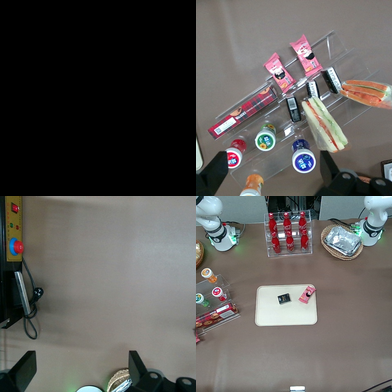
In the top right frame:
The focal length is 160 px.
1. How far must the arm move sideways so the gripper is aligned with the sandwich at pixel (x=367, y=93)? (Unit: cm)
Right: 19 cm
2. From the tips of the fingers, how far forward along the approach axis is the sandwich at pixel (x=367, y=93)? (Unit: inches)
8 in
